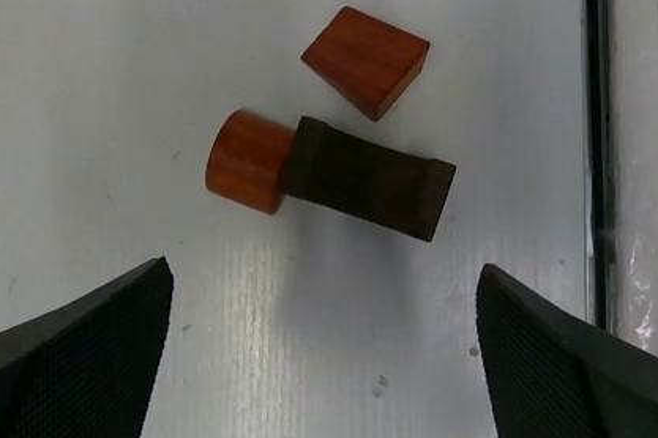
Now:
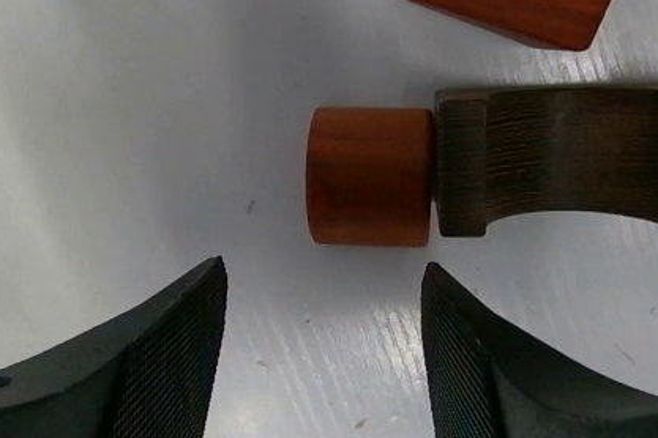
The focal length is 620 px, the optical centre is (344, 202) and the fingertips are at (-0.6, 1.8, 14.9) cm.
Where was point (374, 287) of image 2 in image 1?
[233, 232]
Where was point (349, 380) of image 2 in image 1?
[191, 293]
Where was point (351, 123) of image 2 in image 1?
[251, 124]
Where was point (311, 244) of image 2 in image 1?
[204, 190]
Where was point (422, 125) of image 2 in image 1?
[290, 140]
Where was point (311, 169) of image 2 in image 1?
[219, 139]
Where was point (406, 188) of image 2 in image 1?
[267, 172]
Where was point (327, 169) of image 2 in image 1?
[228, 142]
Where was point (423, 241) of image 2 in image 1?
[271, 211]
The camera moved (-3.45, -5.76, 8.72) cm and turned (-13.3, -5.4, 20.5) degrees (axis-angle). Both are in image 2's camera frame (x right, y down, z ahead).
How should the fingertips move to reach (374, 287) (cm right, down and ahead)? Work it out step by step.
In image 1: (233, 232)
Lens distortion: small
Corrected for the turn = (233, 232) rotated by (13.3, 5.4, -20.5) degrees = (283, 117)
Parallax in y = 117 − 287 = -170 px
Pixels from centre = 117 − 202 = -85 px
Depth = (focal length × move down − pixels from centre × move ahead) ÷ parallax = (620 × (-5.76) − (-85) × 8.72) ÷ (-170) = (-3571.2 − (-741.2)) ÷ (-170) = -2830 ÷ (-170) = 16.6 cm
Right of the camera = (x − centre x) × depth ÷ focal length = (374 − 344) × 16.6 ÷ 620 = 0.8 cm
Down from the camera = (y − centre y) × depth ÷ focal length = (287 − 202) × 16.6 ÷ 620 = 2.3 cm
From the fingertips = (right, down, depth) − fingertips = (0.8, 2.3, 16.6) − (-0.6, 1.8, 14.9) = (1.4, 0.5, 1.7) cm
Between the fingers? maybe
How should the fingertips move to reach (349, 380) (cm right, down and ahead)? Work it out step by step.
In image 1: (191, 293)
Lens distortion: small
Corrected for the turn = (191, 293) rotated by (13.3, 5.4, -20.5) degrees = (268, 187)
Parallax in y = 187 − 380 = -193 px
Pixels from centre = 187 − 202 = -15 px
Depth = (focal length × move down − pixels from centre × move ahead) ÷ parallax = (620 × (-5.76) − (-15) × 8.72) ÷ (-193) = (-3571.2 − (-130.8)) ÷ (-193) = -3440.4 ÷ (-193) = 17.8 cm
Right of the camera = (x − centre x) × depth ÷ focal length = (349 − 344) × 17.8 ÷ 620 = 0.1 cm
Down from the camera = (y − centre y) × depth ÷ focal length = (380 − 202) × 17.8 ÷ 620 = 5.1 cm
From the fingertips = (right, down, depth) − fingertips = (0.1, 5.1, 17.8) − (-0.6, 1.8, 14.9) = (0.7, 3.3, 2.9) cm
Between the fingers? no
